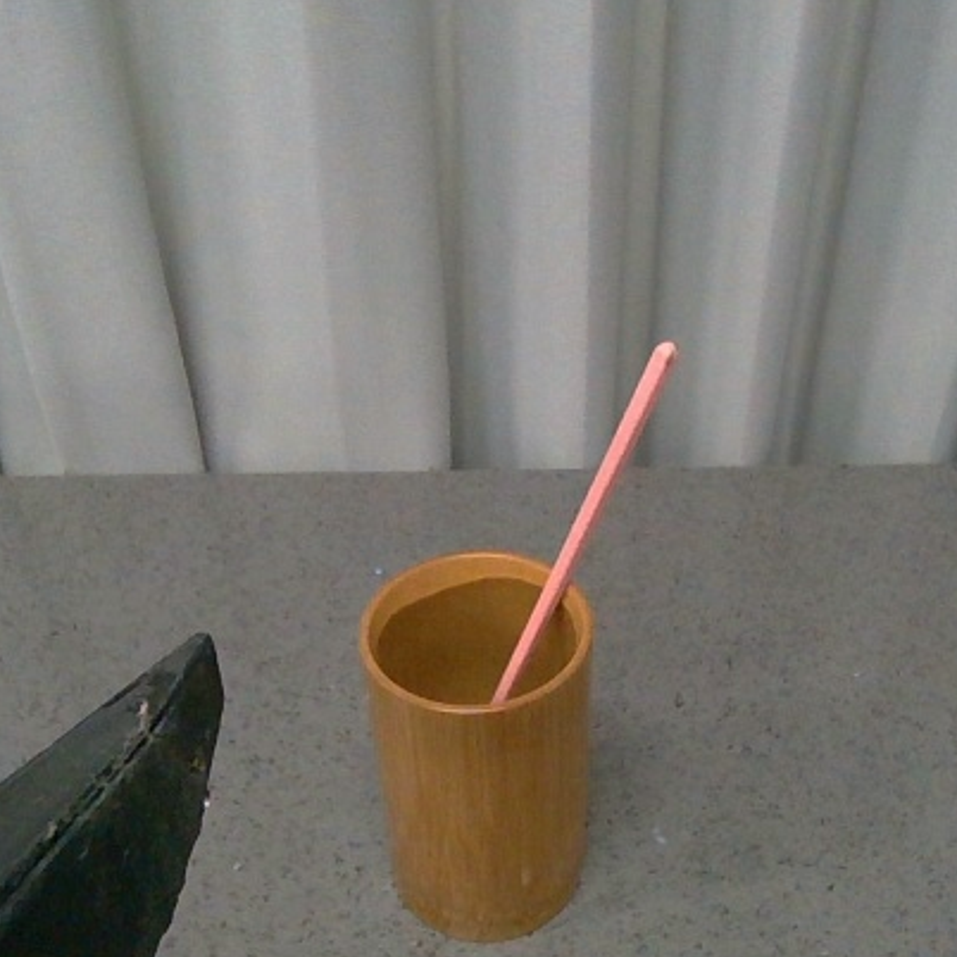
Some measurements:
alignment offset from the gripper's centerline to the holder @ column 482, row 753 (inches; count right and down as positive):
-0.7, 6.7
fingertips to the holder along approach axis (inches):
5.6
